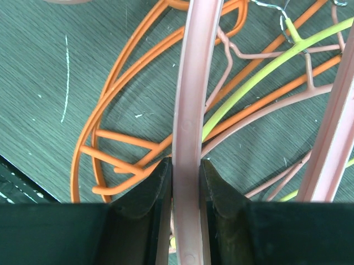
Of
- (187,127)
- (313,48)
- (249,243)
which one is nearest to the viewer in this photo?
(249,243)

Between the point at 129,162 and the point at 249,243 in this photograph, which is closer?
the point at 249,243

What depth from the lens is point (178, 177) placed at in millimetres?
126

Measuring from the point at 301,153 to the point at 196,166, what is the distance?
0.15 m

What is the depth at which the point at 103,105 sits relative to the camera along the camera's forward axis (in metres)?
0.20

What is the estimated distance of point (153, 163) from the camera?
0.743ft

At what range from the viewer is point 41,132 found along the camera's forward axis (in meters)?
0.23

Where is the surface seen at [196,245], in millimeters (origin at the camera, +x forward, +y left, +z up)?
(131, -11, -63)

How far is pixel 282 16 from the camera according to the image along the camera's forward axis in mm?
216

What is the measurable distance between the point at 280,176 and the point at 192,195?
0.462 feet

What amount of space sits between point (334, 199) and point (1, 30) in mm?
357

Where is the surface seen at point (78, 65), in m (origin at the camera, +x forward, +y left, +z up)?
(0.225, 0.090, 0.062)

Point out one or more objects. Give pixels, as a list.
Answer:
- pink hanger [195,82]

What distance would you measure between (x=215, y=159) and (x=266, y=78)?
91mm

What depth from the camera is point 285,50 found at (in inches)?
8.58

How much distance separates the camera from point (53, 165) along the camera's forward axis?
0.23 m

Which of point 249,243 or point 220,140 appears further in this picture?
point 220,140

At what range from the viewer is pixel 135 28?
0.22 meters
